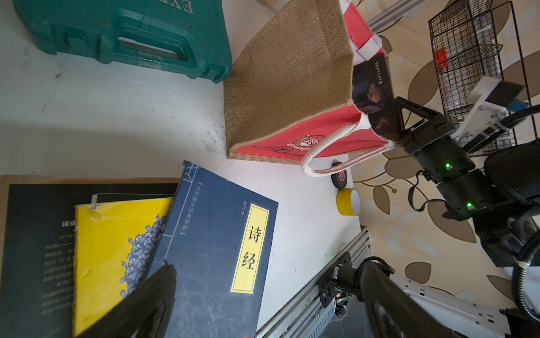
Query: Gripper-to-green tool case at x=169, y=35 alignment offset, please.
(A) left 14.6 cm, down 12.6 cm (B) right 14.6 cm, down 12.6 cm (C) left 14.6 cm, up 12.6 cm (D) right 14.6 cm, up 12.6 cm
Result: (C)
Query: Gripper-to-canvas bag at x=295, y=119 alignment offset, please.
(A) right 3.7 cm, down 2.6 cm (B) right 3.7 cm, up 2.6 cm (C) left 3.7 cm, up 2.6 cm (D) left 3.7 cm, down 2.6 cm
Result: (B)
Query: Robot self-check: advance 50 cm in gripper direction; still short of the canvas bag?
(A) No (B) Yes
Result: (A)
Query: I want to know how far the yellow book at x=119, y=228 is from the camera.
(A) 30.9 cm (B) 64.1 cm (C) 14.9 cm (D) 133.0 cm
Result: (C)
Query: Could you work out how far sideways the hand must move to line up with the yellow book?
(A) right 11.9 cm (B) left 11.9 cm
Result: (B)
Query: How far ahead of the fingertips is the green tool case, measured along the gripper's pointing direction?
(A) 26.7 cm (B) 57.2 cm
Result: (A)
